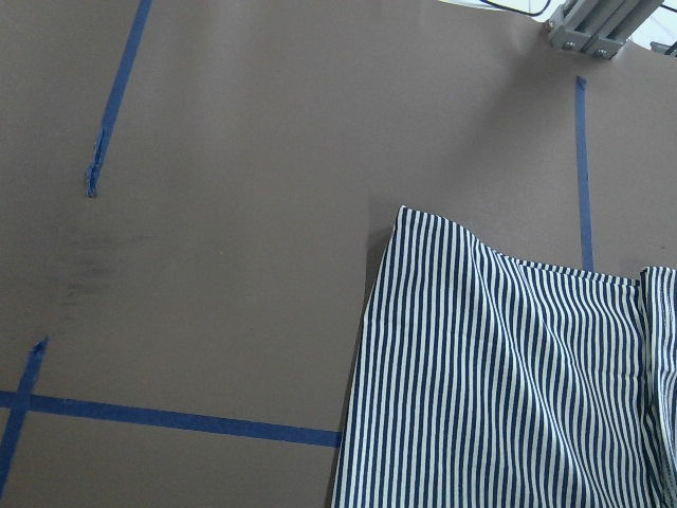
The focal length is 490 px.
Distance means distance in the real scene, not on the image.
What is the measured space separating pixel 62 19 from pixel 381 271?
1.079 ft

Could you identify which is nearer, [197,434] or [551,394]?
[197,434]

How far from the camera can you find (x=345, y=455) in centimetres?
33.1

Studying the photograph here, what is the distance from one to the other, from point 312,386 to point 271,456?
2.05 inches

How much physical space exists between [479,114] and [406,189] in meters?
0.10

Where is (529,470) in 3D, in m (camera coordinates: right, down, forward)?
(0.134, 0.150, 0.345)

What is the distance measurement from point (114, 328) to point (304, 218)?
15.4cm

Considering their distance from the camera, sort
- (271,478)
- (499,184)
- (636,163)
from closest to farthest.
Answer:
(271,478), (499,184), (636,163)

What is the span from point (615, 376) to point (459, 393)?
0.13 m

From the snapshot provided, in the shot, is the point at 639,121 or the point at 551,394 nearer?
the point at 551,394

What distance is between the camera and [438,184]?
40.8 centimetres

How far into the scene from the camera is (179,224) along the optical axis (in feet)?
1.19

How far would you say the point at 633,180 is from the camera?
17.38 inches

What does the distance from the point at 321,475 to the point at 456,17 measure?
0.41 meters

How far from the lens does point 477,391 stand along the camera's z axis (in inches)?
14.08

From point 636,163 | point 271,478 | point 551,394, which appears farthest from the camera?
point 636,163

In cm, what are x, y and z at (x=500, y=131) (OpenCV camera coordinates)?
(14.3, -11.0, 43.4)

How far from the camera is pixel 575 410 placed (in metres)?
0.36

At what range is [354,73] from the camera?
0.43 meters

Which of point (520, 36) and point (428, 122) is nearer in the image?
point (428, 122)

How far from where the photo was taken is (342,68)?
42.7 centimetres

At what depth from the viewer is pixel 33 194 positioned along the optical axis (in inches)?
13.84

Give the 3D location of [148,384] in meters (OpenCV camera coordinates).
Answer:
(-0.126, 0.085, 0.326)
